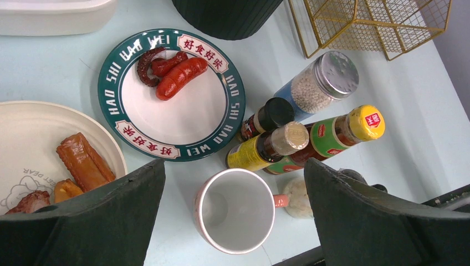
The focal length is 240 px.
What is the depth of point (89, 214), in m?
0.072
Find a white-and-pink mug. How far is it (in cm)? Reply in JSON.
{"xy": [235, 210], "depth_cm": 30.2}
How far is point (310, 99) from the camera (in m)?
0.294
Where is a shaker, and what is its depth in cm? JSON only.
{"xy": [321, 83], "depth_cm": 27.1}
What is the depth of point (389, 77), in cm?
55.7
